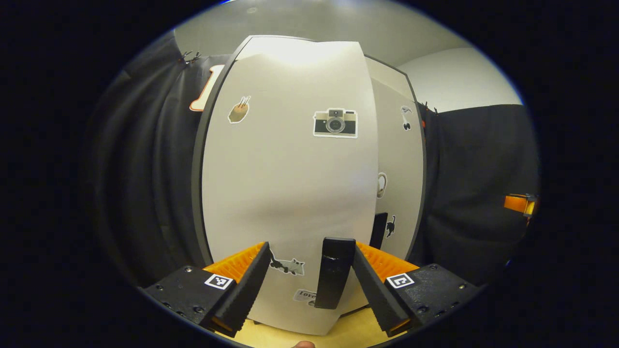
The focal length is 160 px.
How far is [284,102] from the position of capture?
17.1 cm

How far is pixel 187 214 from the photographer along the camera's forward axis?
462 mm

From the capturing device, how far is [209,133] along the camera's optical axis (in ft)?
0.581

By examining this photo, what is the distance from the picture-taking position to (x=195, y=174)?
0.175 meters

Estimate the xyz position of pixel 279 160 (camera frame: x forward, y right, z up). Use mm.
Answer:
(167, -33, 19)

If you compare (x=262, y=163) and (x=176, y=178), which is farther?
(x=176, y=178)

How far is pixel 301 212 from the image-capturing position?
159mm

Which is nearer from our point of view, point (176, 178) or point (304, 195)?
point (304, 195)

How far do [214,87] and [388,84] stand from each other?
0.407 meters

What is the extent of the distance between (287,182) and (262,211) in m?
0.048

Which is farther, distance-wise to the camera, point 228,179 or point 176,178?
point 176,178

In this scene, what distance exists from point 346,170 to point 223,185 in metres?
0.148

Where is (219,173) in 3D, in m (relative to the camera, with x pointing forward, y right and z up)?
(0.174, -0.114, 0.002)

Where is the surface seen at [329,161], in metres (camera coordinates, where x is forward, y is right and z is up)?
(0.159, 0.021, 0.016)

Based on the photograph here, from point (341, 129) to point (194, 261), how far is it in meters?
0.840

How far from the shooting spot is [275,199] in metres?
0.164

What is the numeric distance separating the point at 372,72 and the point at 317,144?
1.097 feet

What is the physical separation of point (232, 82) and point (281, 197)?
0.214m

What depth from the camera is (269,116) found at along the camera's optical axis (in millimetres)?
172

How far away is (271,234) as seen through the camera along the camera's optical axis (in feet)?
0.532

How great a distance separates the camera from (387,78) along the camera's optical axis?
311 mm
